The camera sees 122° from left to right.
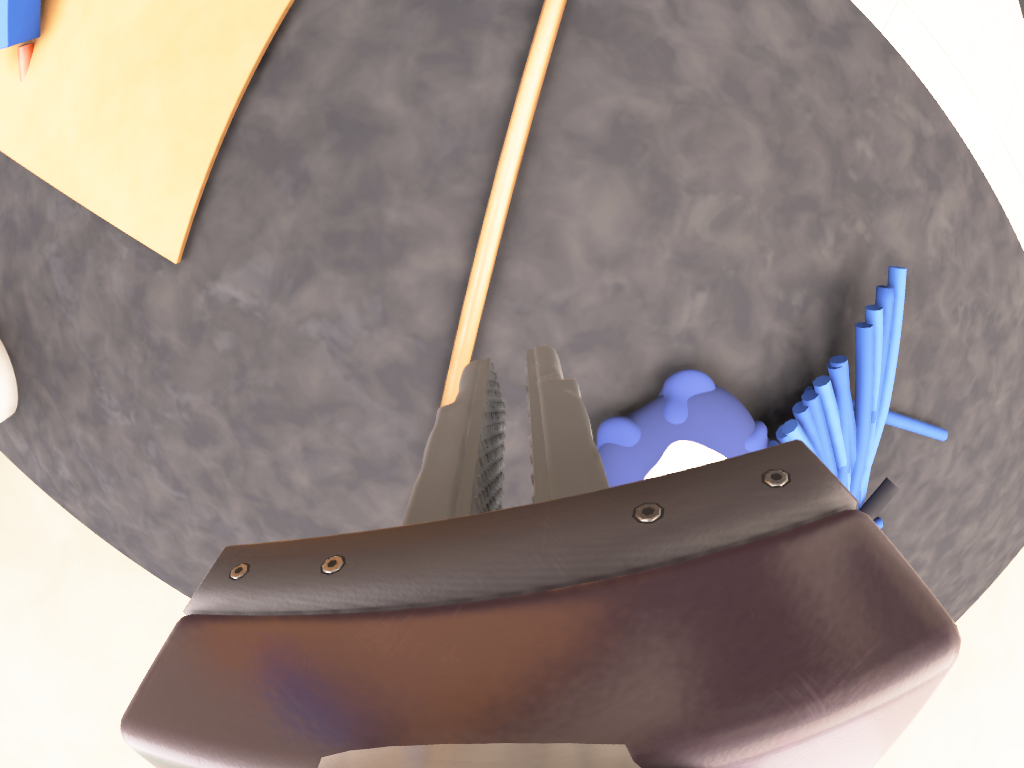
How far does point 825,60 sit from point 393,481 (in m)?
0.57

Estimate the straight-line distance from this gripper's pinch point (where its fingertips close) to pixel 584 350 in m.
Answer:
0.23

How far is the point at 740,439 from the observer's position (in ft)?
1.26

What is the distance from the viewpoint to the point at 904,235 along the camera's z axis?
0.35 m

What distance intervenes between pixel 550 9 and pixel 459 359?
0.948 ft

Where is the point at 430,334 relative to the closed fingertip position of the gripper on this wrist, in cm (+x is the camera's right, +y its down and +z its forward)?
(-7.0, -4.1, 21.5)

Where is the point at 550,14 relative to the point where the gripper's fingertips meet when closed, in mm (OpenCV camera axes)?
(27, -271, 95)

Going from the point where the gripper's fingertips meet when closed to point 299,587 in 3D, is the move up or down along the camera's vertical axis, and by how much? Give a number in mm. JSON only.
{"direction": "down", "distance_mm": 33}

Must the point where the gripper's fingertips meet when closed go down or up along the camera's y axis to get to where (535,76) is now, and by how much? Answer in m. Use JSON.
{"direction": "up", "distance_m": 0.224}

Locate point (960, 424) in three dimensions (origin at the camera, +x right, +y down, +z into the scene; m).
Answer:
(0.589, 0.053, 0.436)

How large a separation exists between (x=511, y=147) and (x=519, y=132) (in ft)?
0.04

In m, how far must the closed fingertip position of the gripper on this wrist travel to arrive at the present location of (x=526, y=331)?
0.22

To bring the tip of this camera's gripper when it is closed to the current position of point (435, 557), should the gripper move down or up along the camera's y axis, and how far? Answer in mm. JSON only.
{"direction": "down", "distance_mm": 27}

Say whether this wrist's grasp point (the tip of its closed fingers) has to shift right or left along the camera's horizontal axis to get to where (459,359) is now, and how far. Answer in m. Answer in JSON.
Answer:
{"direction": "left", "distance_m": 0.044}

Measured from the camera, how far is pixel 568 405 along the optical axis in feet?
0.42

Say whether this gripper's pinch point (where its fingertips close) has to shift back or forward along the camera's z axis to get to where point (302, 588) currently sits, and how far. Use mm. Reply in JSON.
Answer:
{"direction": "back", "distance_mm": 119}

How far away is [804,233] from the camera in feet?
1.17

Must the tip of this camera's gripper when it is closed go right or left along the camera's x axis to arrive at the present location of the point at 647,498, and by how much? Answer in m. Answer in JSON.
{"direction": "right", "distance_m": 0.019}

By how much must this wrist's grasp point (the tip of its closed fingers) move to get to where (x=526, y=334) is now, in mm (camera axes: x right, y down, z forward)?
(11, -40, 214)

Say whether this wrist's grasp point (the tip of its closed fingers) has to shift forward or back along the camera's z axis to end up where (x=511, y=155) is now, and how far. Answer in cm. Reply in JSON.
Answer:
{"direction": "forward", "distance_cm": 14.1}
